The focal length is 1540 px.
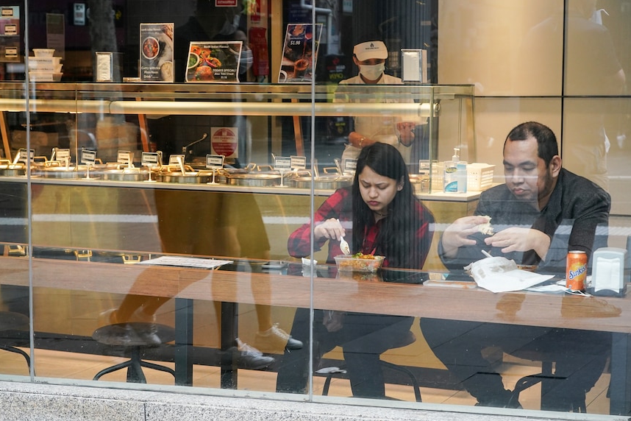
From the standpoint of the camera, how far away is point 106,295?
7.01 m

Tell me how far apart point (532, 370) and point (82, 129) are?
3866 millimetres

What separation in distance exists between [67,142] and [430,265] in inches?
111

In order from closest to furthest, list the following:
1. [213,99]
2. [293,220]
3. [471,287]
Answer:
[471,287], [293,220], [213,99]

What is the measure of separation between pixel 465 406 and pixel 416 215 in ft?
4.11

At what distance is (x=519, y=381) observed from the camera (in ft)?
19.8

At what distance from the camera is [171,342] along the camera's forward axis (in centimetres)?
688

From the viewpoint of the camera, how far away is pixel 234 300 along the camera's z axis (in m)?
6.61

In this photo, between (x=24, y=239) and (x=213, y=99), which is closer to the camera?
(x=24, y=239)

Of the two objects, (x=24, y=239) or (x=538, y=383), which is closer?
(x=538, y=383)

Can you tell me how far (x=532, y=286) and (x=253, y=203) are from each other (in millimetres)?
2618

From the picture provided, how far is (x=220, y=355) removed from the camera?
668cm

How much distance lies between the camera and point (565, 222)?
21.8 feet

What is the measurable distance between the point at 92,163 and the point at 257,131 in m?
1.23

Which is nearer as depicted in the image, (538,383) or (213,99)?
(538,383)

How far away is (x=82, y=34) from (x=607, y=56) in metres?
3.10

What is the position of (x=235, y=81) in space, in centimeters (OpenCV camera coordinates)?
(-44, -71, 841)

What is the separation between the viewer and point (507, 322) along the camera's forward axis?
19.5 ft

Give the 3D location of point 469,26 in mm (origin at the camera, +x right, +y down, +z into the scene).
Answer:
(848, -1010, 8450)

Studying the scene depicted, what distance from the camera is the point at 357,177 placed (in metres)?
6.95

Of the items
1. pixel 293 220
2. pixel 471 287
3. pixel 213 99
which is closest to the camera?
pixel 471 287

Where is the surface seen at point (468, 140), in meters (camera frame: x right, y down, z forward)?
(0.83, -0.38, 8.33)

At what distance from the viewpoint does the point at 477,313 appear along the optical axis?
595 centimetres
